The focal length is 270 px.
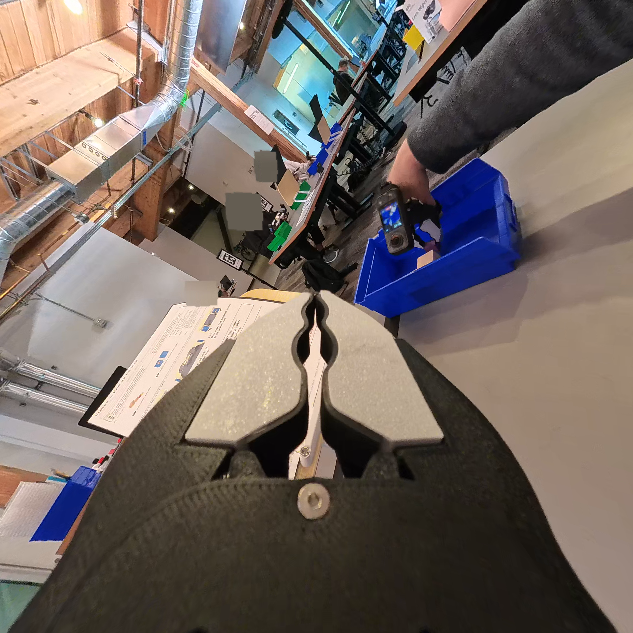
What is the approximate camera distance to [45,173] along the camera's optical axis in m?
3.285

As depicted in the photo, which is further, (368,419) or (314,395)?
(314,395)

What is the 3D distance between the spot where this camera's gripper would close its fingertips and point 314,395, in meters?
0.275

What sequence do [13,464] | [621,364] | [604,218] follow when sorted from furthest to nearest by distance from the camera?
[13,464]
[604,218]
[621,364]

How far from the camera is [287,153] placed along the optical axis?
4242mm

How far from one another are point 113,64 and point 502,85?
4502mm

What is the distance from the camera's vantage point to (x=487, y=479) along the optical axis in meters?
0.056

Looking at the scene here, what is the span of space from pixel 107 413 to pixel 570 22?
0.845m

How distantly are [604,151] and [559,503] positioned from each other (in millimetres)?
491

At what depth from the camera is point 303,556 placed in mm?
43

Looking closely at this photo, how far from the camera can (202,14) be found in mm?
3402

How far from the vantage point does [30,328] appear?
3371 mm

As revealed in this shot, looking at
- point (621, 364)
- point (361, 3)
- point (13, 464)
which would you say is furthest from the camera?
point (361, 3)

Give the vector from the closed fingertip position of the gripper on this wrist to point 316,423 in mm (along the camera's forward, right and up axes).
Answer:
(212, 0, -153)

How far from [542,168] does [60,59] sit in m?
4.439

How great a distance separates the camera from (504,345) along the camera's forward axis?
1.245ft

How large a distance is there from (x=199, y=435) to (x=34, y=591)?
5749 mm

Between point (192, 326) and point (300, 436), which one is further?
point (192, 326)

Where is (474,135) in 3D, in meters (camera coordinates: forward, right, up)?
(0.390, 0.232, 0.265)

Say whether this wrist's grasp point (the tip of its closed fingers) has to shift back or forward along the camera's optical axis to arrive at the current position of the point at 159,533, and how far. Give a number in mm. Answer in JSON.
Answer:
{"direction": "back", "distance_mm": 98}

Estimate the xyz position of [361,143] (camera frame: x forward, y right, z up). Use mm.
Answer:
(4317, 726, 2816)

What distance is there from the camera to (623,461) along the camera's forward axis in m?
0.242

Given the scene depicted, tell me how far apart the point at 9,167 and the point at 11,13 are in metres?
1.366

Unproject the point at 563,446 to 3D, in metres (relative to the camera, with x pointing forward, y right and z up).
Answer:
(0.279, 0.260, -0.137)

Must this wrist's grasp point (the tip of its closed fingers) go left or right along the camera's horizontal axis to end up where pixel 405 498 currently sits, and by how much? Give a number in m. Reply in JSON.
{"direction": "right", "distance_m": 0.016}

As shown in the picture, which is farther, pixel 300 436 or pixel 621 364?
pixel 621 364

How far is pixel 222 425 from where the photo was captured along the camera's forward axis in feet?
0.216
